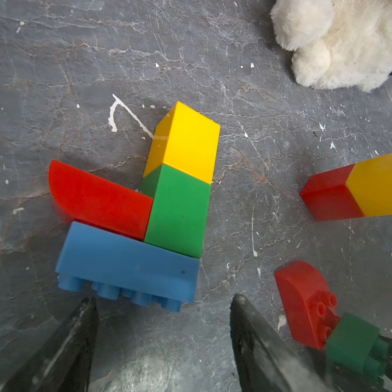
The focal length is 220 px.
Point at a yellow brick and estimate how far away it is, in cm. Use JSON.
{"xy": [185, 142], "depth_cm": 12.3}
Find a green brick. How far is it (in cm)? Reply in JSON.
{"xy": [176, 210], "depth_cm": 11.2}
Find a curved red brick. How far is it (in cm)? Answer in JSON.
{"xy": [98, 199], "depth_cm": 9.6}
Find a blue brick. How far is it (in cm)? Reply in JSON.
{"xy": [126, 262], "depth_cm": 9.5}
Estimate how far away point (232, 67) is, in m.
0.206
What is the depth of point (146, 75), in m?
0.161
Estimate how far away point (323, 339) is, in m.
0.152
